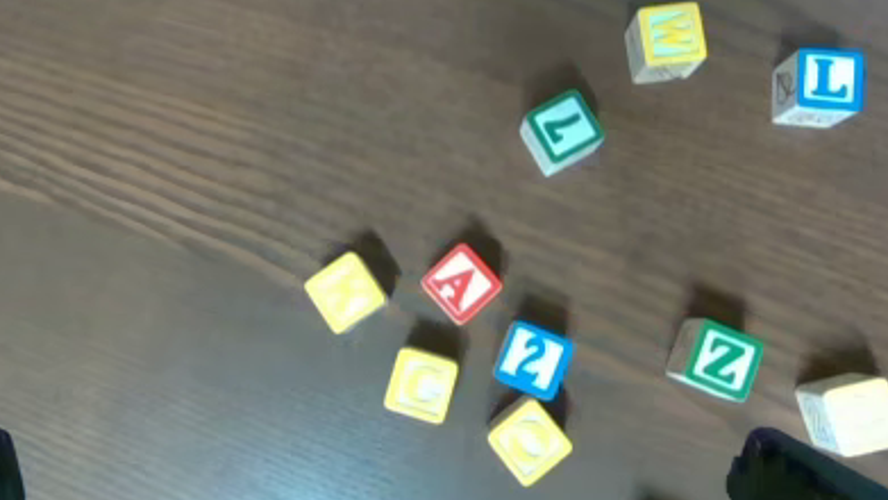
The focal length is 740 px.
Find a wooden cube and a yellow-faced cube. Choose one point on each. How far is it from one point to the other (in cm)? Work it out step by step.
Wooden cube: at (845, 403), depth ≈ 33.4 cm
Yellow-faced cube: at (528, 437), depth ≈ 34.7 cm
Offset in the image plane ≈ 14.4 cm
Depth offset = 34.7 − 33.4 = 1.3 cm
Straight-line distance = √(offset in the image plane² + depth offset²) = √(14.4² + 1.3²) = 14.5 cm
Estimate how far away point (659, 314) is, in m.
0.38
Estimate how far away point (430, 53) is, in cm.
41.1
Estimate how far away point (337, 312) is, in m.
0.36
